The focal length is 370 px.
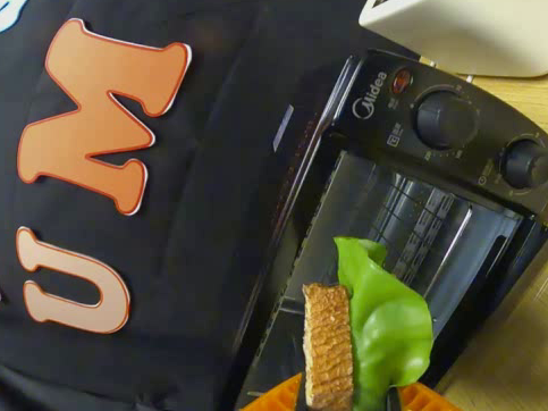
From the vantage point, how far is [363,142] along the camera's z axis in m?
0.181

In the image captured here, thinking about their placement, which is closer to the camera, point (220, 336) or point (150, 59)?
point (150, 59)

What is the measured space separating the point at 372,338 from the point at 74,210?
712 mm

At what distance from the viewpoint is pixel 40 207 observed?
0.668 metres

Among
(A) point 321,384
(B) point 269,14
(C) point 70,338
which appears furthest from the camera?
(C) point 70,338

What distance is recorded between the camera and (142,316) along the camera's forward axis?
785mm

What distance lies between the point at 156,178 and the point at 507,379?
24.89 inches

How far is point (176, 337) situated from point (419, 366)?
0.816m

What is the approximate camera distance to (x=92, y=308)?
772mm

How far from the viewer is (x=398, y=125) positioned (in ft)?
0.585

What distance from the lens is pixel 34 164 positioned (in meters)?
0.633

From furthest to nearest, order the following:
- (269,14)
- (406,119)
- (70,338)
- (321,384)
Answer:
(70,338) → (269,14) → (406,119) → (321,384)

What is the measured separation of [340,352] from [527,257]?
17.7 centimetres

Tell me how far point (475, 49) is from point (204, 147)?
48.2 cm

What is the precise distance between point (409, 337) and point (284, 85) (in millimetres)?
573

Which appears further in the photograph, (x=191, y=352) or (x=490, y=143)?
(x=191, y=352)

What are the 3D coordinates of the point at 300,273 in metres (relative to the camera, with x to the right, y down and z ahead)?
(0.014, 0.045, 0.212)

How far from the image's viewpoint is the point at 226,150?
64.8cm

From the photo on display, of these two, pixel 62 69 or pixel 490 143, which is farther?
pixel 62 69

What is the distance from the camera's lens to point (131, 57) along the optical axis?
57.4cm

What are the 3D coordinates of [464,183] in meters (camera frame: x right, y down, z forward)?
(0.108, -0.016, 0.194)

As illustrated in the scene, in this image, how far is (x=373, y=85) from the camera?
173 millimetres

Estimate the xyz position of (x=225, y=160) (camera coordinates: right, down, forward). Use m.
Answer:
(-0.088, -0.091, 0.655)
